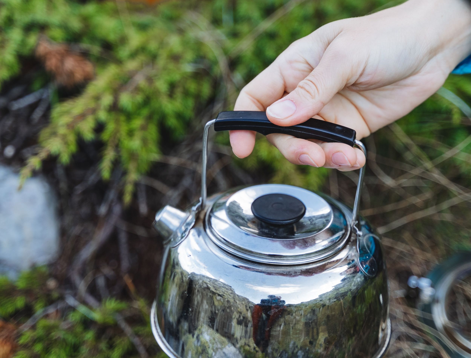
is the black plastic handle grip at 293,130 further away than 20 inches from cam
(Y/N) N.
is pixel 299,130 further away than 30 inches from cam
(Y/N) N.
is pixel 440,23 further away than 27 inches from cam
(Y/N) N.
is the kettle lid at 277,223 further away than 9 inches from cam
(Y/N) Y.
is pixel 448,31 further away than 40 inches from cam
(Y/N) N.
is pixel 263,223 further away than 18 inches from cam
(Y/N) N.
